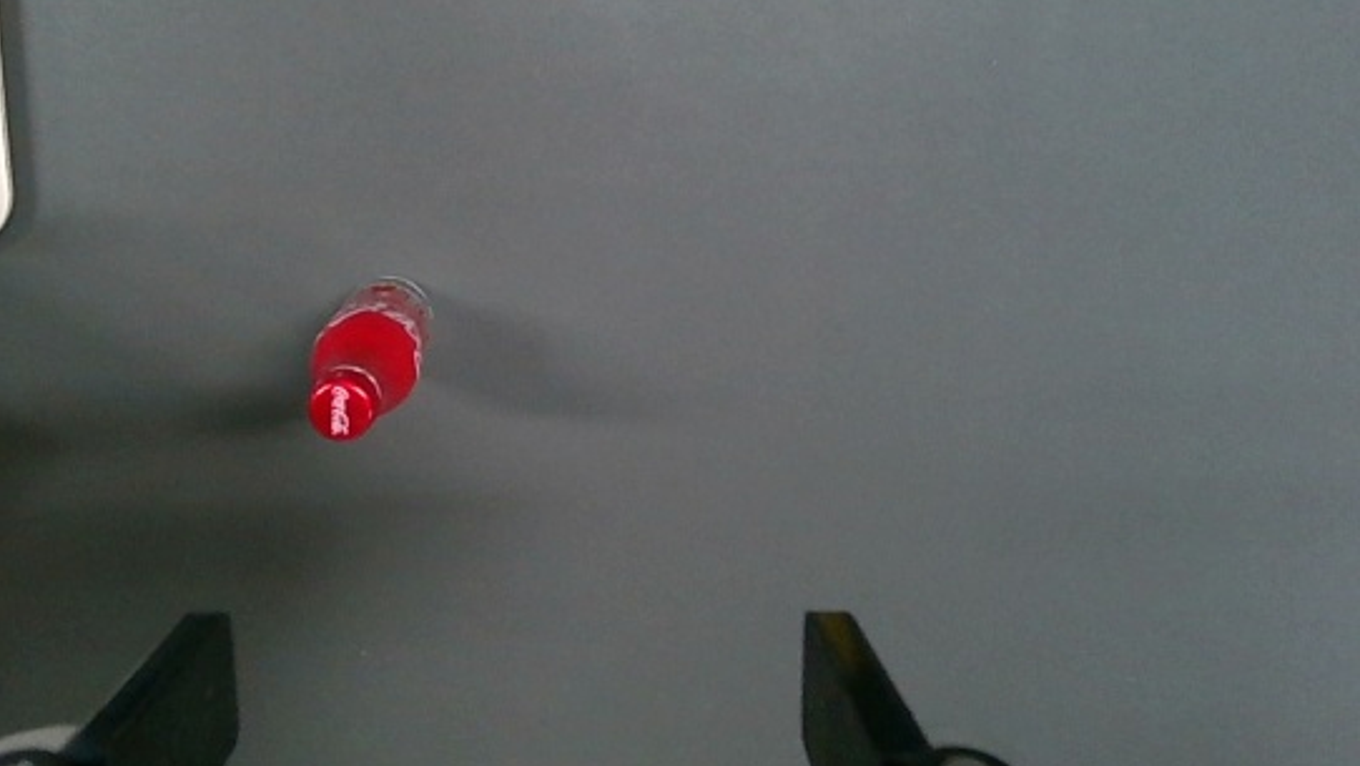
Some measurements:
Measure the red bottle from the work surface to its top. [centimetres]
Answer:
19 centimetres
